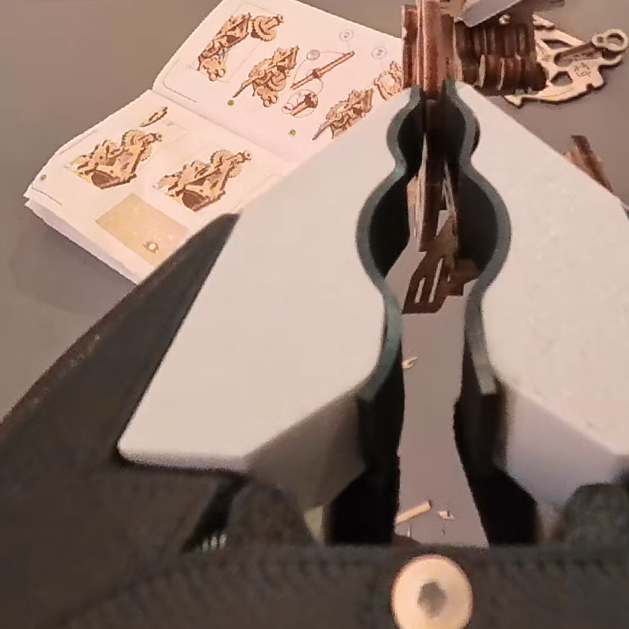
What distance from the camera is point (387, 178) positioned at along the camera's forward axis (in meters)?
0.100

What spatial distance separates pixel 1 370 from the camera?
35.2 centimetres

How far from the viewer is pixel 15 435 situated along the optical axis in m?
0.077

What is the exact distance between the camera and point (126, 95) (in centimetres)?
37.7

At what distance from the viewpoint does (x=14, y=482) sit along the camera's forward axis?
0.073m

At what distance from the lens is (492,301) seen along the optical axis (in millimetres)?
79

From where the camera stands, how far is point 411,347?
28.1 centimetres

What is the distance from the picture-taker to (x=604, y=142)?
268 mm

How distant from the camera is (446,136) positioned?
118 mm
